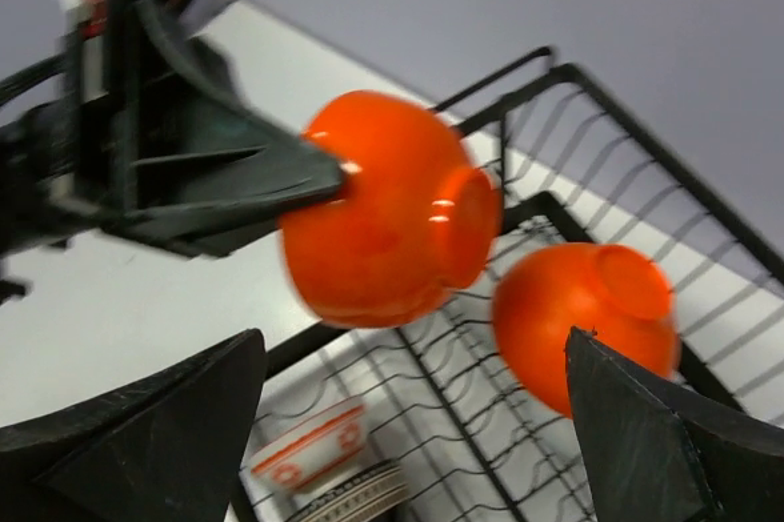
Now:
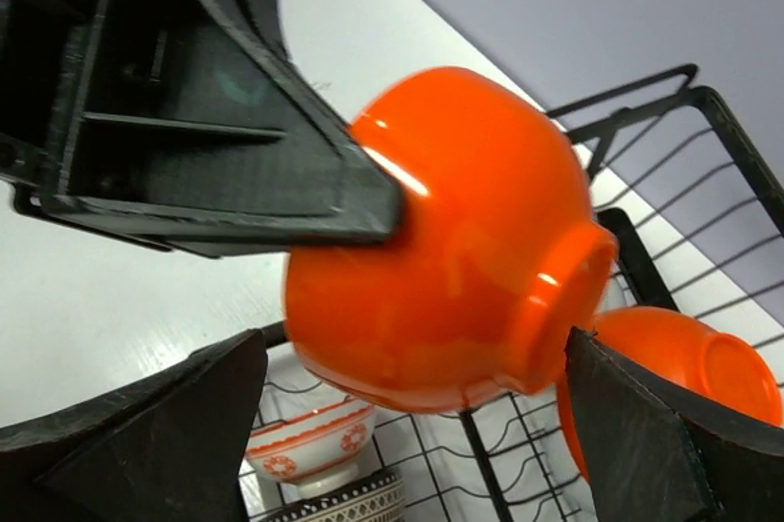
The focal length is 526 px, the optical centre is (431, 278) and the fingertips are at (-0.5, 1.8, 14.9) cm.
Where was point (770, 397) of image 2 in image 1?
[656, 286]
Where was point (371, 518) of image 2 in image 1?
[377, 501]
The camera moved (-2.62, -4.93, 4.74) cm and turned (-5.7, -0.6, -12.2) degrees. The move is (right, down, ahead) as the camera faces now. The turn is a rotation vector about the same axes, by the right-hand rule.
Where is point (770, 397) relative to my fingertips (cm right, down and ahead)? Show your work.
Match in image 1: (656, 286)
Lens distortion: small
Without the rotation = (656, 286) rotated by (5.7, 0.6, 12.2) degrees = (661, 282)
Disparity in y = 282 − 397 = -115 px
Pixels from centre = 282 − 278 = 4 px
Depth = (focal length × move down − pixels from centre × move ahead) ÷ disparity = (526 × (-4.93) − 4 × 4.74) ÷ (-115) = (-2593.18 − 18.96) ÷ (-115) = -2612.14 ÷ (-115) = 22.7 cm
Right of the camera ≈ 14.8 cm
Down from the camera ≈ 5.2 cm
From the fingertips = (right, down, depth) − fingertips = (14.8, 5.2, 22.7) − (-0.5, 1.8, 14.9) = (15.3, 3.4, 7.8) cm
If I closed now, would that point be between the fingertips? no
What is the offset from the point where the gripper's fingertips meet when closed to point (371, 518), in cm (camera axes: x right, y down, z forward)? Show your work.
Match in image 1: (377, 501)
Lens distortion: small
Without the rotation = (377, 501) rotated by (5.7, 0.6, 12.2) degrees = (345, 427)
Disparity in y = 427 − 518 = -91 px
Pixels from centre = 427 − 278 = 149 px
Depth = (focal length × move down − pixels from centre × move ahead) ÷ disparity = (526 × (-4.93) − 149 × 4.74) ÷ (-91) = (-2593.18 − 706.26) ÷ (-91) = -3299.44 ÷ (-91) = 36.3 cm
Right of the camera = (x − centre x) × depth ÷ focal length = (371 − 431) × 36.3 ÷ 526 = -4.1 cm
Down from the camera = (y − centre y) × depth ÷ focal length = (518 − 278) × 36.3 ÷ 526 = 16.6 cm
From the fingertips = (right, down, depth) − fingertips = (-4.1, 16.6, 36.3) − (-0.5, 1.8, 14.9) = (-3.6, 14.8, 21.4) cm
If I closed now, would that point be between the fingertips? no
